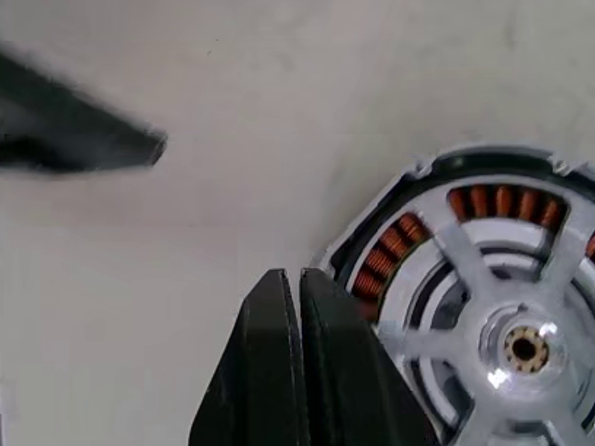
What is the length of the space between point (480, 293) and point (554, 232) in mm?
22

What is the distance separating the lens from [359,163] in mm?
161

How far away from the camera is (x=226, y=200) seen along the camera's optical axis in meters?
0.15

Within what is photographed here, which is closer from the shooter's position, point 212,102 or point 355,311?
point 355,311

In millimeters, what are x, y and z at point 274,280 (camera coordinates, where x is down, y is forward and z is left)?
(9, 92, 4)

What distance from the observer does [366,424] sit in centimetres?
6.8

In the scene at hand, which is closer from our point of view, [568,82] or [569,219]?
[569,219]

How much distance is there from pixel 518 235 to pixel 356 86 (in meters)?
0.06

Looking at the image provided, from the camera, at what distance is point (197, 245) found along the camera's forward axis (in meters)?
0.15

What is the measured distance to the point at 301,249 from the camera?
5.95 inches

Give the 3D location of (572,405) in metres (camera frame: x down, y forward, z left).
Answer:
(0.038, 0.126, -0.056)

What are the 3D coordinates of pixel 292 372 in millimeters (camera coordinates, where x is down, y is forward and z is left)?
(19, 72, 1)

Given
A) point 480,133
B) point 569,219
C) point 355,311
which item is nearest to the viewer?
point 355,311

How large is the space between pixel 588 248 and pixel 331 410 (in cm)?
8.7

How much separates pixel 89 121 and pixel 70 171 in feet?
0.04

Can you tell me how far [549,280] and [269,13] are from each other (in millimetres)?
104

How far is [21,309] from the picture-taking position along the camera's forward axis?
5.37 inches

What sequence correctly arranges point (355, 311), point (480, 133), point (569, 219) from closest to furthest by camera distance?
1. point (355, 311)
2. point (569, 219)
3. point (480, 133)

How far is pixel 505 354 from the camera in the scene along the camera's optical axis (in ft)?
0.42

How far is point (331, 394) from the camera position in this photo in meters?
0.07

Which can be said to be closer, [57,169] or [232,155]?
[57,169]

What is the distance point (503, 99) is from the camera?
174mm
